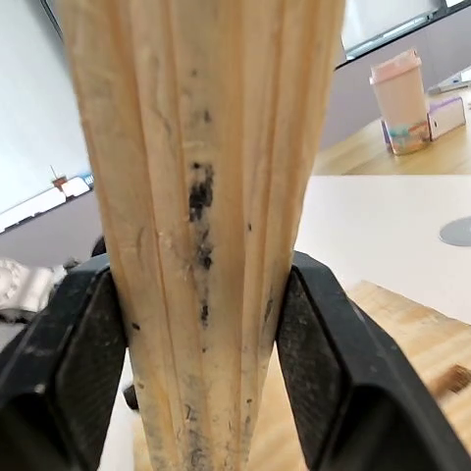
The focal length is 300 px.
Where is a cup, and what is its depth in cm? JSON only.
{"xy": [396, 78], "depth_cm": 53.4}
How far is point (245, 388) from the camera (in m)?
0.09
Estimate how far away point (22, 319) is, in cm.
32.5
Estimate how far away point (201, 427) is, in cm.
9.3
